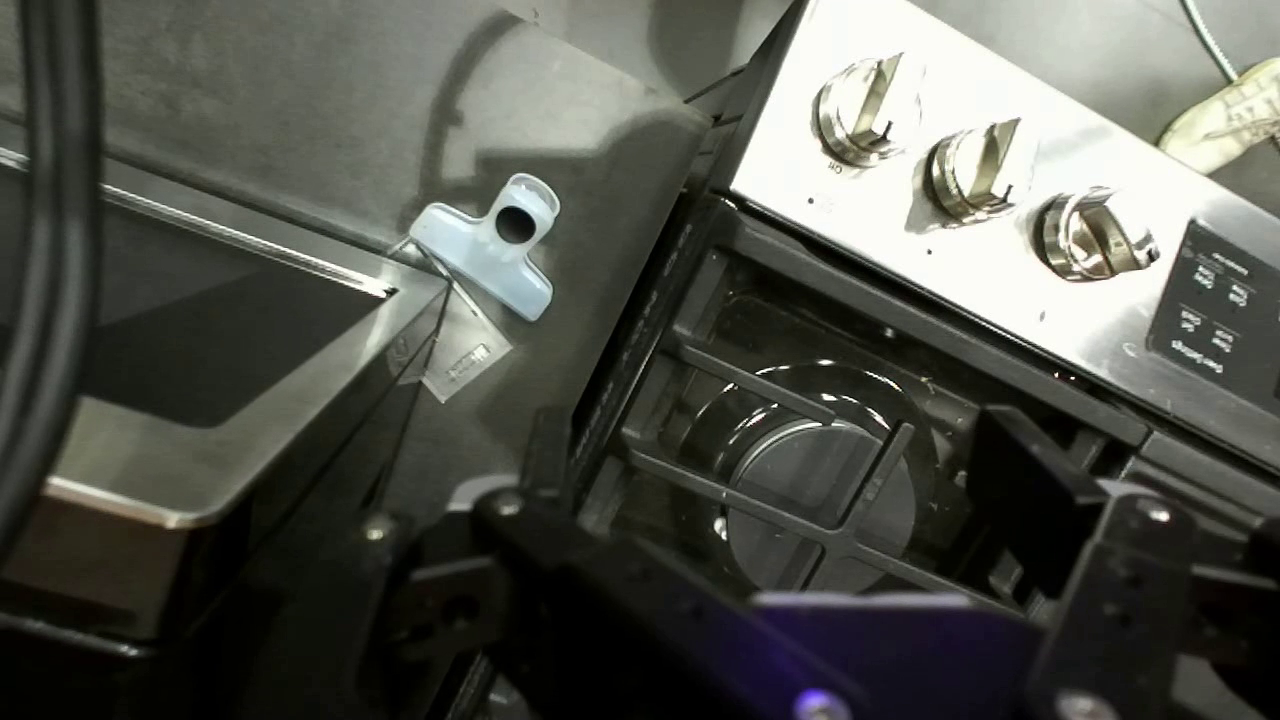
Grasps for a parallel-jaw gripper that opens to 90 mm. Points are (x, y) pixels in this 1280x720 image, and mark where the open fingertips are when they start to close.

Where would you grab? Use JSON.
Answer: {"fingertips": [[1032, 183], [1145, 284]]}

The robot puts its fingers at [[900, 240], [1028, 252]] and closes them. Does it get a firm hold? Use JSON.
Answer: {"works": false, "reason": "misses"}

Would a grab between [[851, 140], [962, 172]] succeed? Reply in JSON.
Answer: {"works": false, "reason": "finger_hits_object"}

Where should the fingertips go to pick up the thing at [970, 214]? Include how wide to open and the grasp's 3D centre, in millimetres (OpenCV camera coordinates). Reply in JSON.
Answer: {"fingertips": [[953, 251], [976, 90]], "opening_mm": 84, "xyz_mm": [165, -97, 374]}

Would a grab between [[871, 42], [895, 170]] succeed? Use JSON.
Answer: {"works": true}

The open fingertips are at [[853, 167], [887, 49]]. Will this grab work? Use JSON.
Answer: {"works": true}

